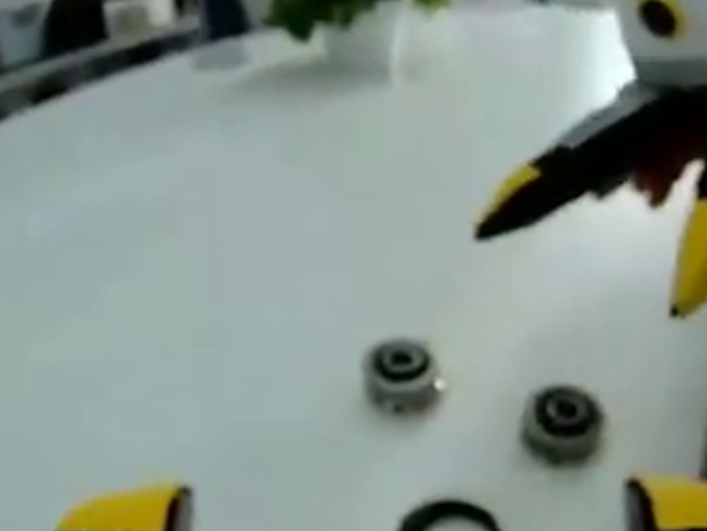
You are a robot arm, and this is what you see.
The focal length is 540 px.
From the viewpoint of this photo, the spot at (430, 144) is fifty-nine centimetres away.
The z-distance from the camera to the spot at (442, 338) is thirty-two centimetres.
Comparing the spot at (24, 42) and the spot at (24, 202), the more distant object is the spot at (24, 42).
Relative to the camera, the spot at (159, 471) sits at a depth of twenty-five centimetres.
Between the spot at (470, 14) and the spot at (404, 435), the one closer to the camera is the spot at (404, 435).
As the crow flies, the spot at (442, 338) to the spot at (24, 42) is two hundred twenty-eight centimetres.
The vector from the spot at (470, 14) to the spot at (430, 144) has a length of one hundred twelve centimetres.
